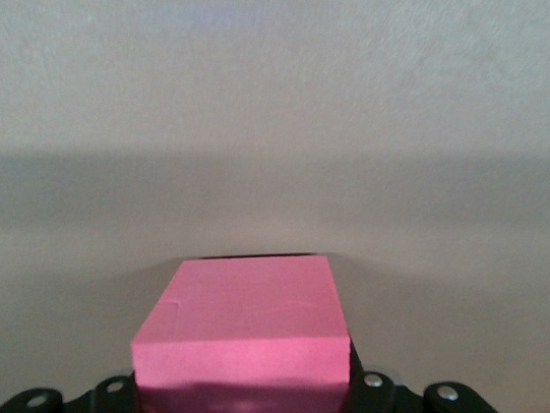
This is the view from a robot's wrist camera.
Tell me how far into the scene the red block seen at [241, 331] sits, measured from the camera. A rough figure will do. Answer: About 112 mm.
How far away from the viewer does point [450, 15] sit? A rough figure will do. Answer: About 146 mm.
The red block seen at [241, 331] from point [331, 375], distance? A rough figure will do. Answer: About 28 mm.
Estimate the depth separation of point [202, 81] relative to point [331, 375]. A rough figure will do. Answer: About 43 mm.
